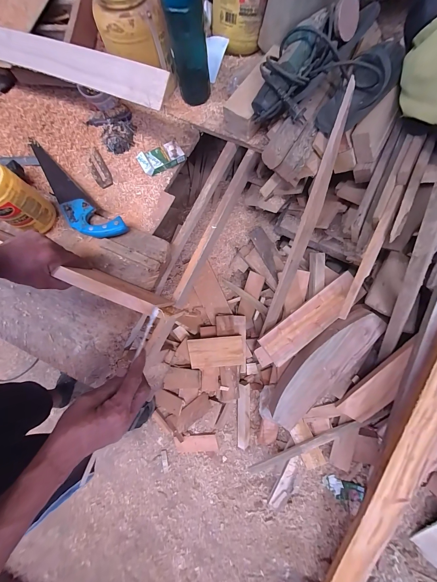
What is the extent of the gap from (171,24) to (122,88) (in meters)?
0.181

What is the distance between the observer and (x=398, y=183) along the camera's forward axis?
0.547m

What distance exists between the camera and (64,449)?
0.974ft

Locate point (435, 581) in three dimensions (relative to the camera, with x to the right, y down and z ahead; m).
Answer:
(0.872, 1.166, 0.955)

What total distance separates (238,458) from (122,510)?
57.6 centimetres

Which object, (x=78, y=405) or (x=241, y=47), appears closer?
(x=78, y=405)

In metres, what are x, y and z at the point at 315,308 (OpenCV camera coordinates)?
(0.360, 0.065, 0.881)

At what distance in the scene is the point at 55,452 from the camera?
294 millimetres

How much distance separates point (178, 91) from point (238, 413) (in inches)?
46.44

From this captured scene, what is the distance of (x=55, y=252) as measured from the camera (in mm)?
437

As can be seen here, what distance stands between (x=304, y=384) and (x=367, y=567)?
68.1 centimetres

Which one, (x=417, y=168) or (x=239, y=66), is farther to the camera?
(x=239, y=66)

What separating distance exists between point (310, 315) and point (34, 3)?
1.229 metres

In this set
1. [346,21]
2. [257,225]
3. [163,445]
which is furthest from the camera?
[163,445]

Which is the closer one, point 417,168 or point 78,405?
point 78,405

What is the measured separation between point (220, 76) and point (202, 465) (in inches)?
57.72

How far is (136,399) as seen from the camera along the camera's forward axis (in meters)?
0.371

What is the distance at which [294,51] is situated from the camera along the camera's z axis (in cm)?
53.3

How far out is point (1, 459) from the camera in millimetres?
536

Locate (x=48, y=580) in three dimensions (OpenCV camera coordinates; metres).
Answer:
(-0.703, 1.199, 0.986)

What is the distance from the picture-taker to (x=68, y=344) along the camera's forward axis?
52.9 cm

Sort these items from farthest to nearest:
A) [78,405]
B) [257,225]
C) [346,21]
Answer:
[257,225] → [346,21] → [78,405]

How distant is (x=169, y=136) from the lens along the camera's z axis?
0.673 m
